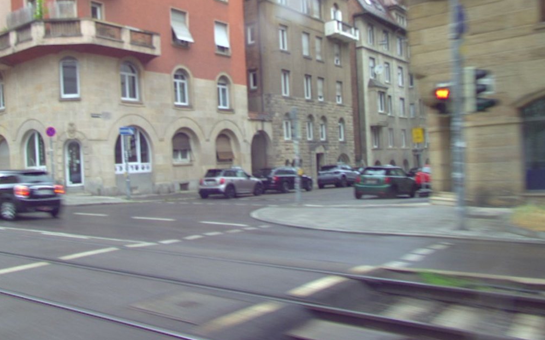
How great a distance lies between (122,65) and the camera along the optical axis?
1060 inches

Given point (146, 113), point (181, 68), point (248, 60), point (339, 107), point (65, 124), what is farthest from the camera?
point (339, 107)

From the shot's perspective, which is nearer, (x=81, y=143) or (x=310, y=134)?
(x=81, y=143)

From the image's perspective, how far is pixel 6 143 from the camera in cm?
2621

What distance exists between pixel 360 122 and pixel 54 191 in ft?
142

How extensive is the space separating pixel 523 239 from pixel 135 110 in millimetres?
20581

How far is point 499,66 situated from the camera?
1491 centimetres

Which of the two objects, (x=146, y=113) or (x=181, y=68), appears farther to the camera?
(x=181, y=68)

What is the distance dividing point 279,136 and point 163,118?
12.5 metres

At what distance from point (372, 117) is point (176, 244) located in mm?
46427

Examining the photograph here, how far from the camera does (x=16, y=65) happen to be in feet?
83.1

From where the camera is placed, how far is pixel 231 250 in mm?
9320

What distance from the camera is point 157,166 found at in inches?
1125

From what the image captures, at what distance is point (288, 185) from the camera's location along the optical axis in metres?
30.2

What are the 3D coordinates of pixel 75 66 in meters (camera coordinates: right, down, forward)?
(-9.28, -4.79, 24.61)

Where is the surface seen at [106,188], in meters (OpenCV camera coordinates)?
(-7.99, 0.87, 25.40)

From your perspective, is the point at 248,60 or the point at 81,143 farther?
the point at 248,60

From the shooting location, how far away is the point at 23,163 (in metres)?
25.8

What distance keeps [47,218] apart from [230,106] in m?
22.4

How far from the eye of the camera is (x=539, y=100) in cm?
1497

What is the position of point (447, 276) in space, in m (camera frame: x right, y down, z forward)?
(4.78, 2.91, 16.60)

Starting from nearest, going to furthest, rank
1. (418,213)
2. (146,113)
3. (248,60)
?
(418,213) < (146,113) < (248,60)

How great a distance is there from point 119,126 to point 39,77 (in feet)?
14.9
